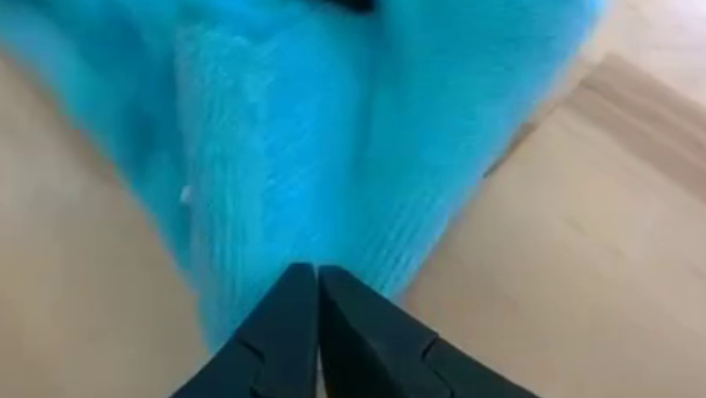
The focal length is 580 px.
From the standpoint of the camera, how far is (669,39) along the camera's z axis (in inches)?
5.35

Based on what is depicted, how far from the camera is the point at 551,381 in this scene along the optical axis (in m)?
0.11

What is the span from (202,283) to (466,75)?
7.2 centimetres

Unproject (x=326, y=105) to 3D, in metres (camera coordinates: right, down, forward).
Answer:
(-0.006, -0.021, 0.131)

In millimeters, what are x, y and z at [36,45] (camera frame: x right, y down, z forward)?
(-86, -42, 146)

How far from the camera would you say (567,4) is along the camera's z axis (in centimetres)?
12.8

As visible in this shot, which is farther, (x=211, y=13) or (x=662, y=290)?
(x=211, y=13)

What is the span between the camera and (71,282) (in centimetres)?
12.2

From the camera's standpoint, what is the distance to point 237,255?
4.52 inches

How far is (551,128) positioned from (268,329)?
0.270 ft

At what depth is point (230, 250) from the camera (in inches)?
4.54

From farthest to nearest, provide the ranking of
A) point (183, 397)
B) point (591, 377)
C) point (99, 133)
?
point (99, 133), point (591, 377), point (183, 397)

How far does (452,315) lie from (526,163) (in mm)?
36

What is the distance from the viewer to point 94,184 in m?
0.13

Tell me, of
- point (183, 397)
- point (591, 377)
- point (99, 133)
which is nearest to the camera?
point (183, 397)

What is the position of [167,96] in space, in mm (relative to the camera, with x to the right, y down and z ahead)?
(-44, -24, 133)

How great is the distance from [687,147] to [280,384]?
4.07 inches

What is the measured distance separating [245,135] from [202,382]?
71 millimetres

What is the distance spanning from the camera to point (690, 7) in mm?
138

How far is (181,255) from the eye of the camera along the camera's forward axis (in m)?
0.12

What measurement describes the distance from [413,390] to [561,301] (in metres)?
0.06

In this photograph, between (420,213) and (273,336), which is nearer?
(273,336)

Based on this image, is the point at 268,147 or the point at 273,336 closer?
the point at 273,336
